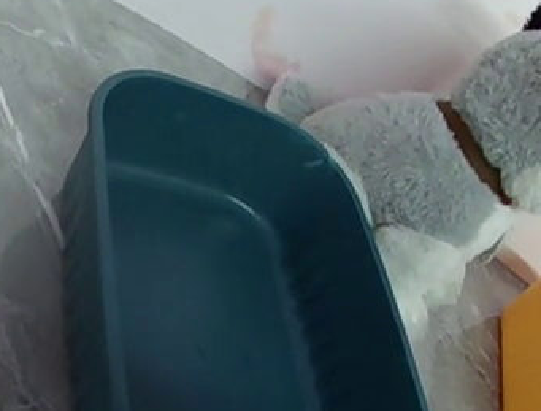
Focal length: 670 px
<question>How far does pixel (359, 118) sit from the teal tub seen at (238, 334)? Roughly is fine.</question>
<answer>16cm</answer>
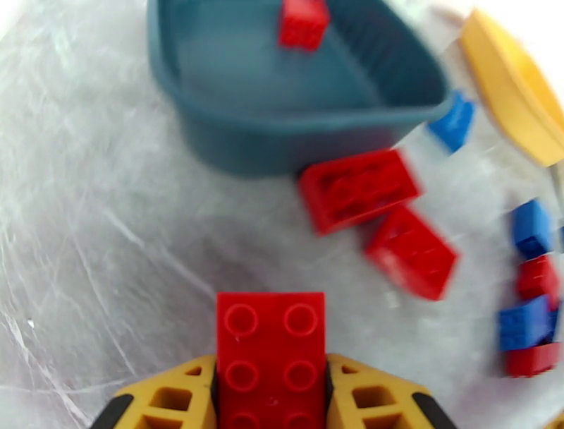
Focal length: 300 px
<question>How far does pixel (39, 250) sit from the dark teal tub seen at (233, 141)? Roughly is fine.</question>
<answer>13cm</answer>
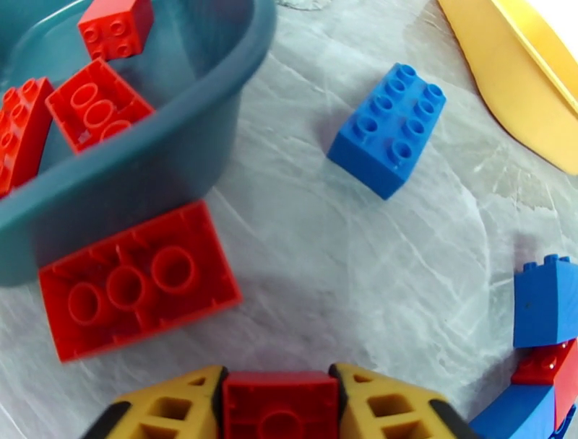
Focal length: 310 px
<question>How far does the eight-stud blue brick seen at (386, 131) sit from the small red brick seen at (280, 405)? Roughly is fine.</question>
<answer>10cm</answer>
